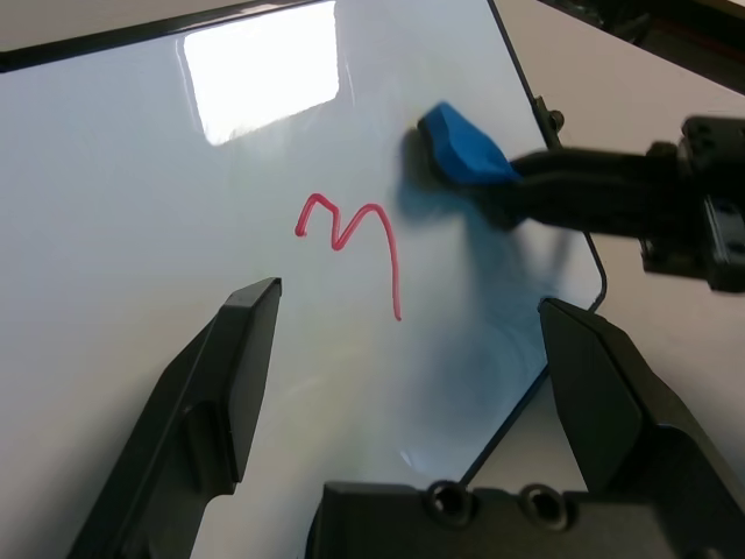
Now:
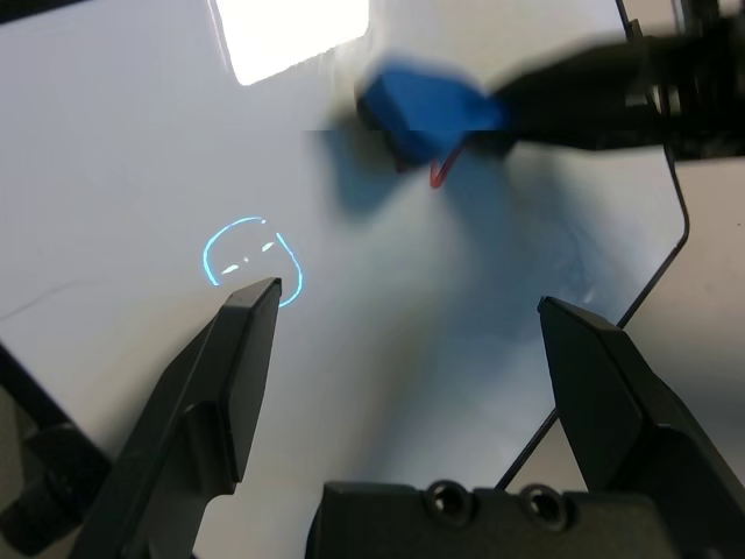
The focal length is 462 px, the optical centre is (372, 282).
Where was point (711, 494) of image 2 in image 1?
on the gripper
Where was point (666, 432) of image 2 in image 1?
on the gripper
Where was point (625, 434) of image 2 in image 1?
on the gripper
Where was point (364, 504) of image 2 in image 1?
on the gripper
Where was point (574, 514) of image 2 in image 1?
on the gripper
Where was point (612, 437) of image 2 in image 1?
on the gripper
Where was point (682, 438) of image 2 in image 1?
on the gripper
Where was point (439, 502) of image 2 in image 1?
on the gripper
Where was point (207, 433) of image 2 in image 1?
on the gripper
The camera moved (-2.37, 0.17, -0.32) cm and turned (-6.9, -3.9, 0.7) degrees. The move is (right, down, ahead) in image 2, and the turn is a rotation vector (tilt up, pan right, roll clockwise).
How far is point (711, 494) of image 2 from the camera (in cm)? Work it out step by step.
In image 1: it moves with the camera, so can't triangulate
Depth ≈ 7.1 cm
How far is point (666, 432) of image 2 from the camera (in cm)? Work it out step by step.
In image 1: it moves with the camera, so can't triangulate
Depth ≈ 7.8 cm
